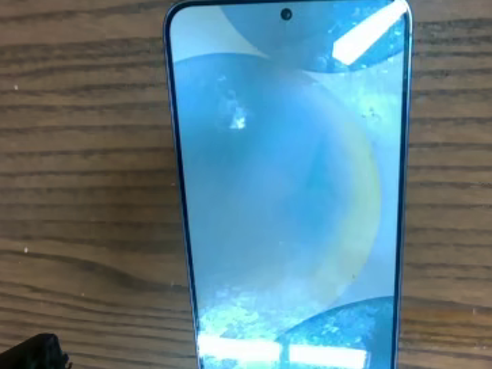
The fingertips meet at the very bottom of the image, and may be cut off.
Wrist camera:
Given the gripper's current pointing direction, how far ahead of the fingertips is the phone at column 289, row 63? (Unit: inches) 3
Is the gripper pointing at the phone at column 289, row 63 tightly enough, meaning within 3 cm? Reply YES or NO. NO
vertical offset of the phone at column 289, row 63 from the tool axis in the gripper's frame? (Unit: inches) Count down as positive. -2
